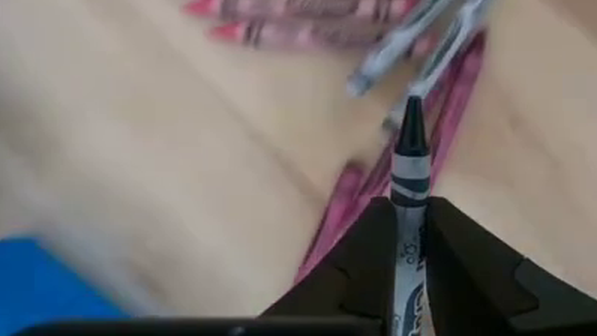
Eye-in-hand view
The silvery-grey crayon located at (411, 212) sits 9.7 cm from the camera.
From the lens, pixel (386, 132) is about 19.7 cm away.
From the camera's viewpoint, the farther of pixel (567, 39) and pixel (74, 116) is pixel (74, 116).
The camera depth at pixel (465, 192) is 19.4 cm.
Of pixel (476, 176) and pixel (260, 255), the one sitting further away is pixel (260, 255).
distance from pixel (476, 176) to pixel (237, 305) is roughly 12.1 cm
Measured point to point, pixel (386, 132) and the silvery-grey crayon located at (411, 212) are 10.4 cm apart.
The camera depth at pixel (237, 305) is 22.9 cm.
